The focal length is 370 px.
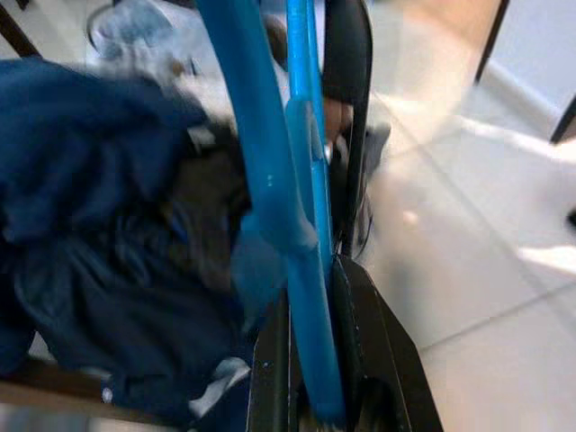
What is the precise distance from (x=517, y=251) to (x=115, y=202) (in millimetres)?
969

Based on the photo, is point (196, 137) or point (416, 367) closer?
point (416, 367)

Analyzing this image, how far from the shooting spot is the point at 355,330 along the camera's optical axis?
0.072 meters

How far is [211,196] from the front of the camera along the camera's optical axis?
271 mm

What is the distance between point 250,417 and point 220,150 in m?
0.252

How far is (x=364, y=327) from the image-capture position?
7.3 cm

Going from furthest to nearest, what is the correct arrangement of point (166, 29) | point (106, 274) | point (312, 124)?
point (166, 29)
point (106, 274)
point (312, 124)

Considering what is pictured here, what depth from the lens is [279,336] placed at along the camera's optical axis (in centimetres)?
7.6

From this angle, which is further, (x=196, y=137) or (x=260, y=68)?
(x=196, y=137)

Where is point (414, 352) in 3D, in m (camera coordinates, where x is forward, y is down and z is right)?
(0.071, 0.028, 0.024)

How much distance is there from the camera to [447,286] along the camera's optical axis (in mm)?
885

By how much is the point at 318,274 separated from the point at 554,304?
3.278 feet

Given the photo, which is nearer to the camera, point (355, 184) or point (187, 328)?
point (187, 328)

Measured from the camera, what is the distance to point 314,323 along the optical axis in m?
0.065

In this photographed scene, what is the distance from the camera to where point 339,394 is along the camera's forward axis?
0.067 meters

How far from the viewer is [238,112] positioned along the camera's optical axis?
56 mm

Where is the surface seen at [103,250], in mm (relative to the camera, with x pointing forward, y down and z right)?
(254, 28, -131)

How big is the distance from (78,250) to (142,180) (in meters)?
0.065

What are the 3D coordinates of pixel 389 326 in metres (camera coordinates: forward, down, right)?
(0.074, 0.024, 0.020)

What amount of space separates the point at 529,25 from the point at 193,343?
120.5cm

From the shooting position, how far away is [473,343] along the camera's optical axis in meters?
0.807

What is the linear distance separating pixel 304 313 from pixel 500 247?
1.020 metres

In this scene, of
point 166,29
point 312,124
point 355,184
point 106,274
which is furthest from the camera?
point 355,184
